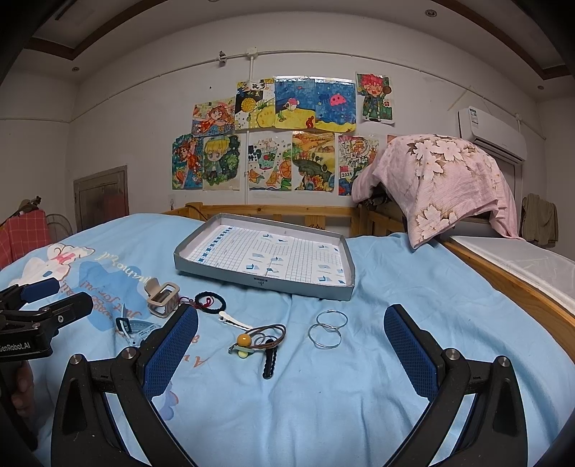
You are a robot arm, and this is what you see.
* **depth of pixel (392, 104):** 111.0 cm
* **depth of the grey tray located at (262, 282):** 38.0 cm
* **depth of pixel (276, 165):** 127.5 cm
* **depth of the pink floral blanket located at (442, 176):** 48.7 cm
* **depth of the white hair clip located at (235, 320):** 30.6 cm
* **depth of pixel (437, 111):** 107.9 cm
